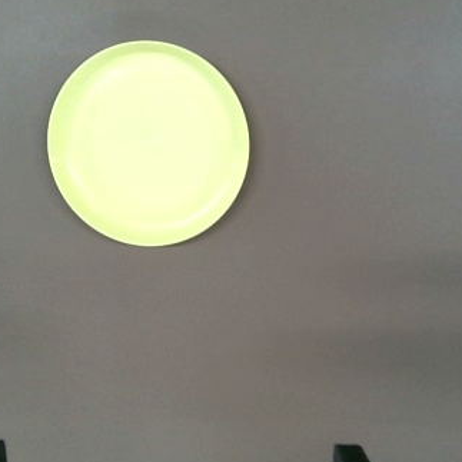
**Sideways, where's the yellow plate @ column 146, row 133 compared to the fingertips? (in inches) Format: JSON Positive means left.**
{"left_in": 2}

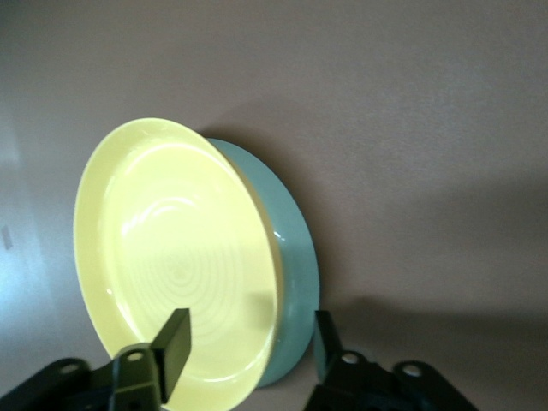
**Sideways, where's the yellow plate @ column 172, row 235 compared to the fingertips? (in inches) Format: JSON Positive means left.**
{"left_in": 2}

